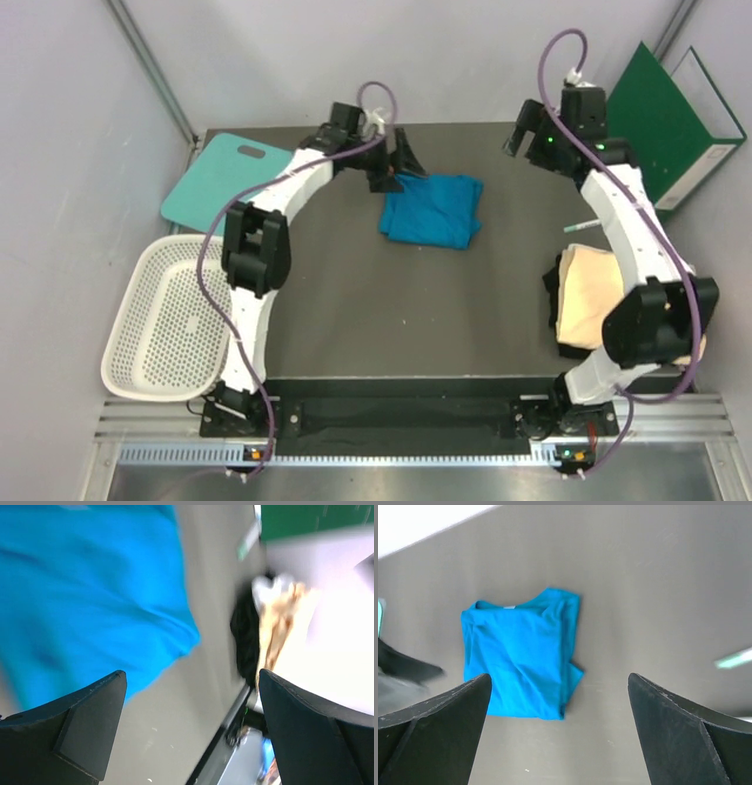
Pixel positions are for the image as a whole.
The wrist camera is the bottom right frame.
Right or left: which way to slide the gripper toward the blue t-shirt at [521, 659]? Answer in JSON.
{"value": "left"}
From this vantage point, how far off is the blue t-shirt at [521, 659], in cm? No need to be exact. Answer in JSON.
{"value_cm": 38}
